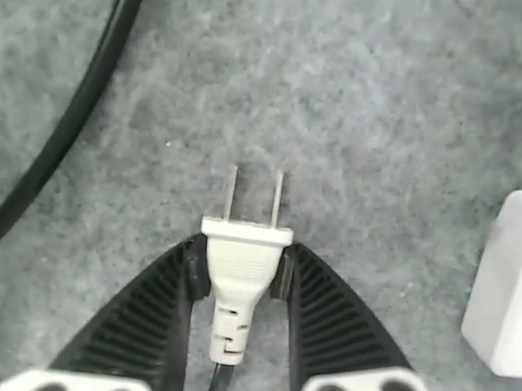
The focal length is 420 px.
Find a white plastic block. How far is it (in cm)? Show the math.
Location: (511, 285)
Edges: (506, 197), (506, 376)
Size in pixels = 376 - 197 = 179 px
True size ≈ 4.8 cm
Distance from the camera = focal length * true size / size in pixels = 420 * 4.8 / 179 = 11.3 cm
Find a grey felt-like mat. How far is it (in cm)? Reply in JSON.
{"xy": [405, 73], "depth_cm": 10.3}
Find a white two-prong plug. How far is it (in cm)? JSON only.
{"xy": [239, 277], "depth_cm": 11.2}
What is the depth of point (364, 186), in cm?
11.1
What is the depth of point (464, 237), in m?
0.117
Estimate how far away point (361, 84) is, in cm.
10.3
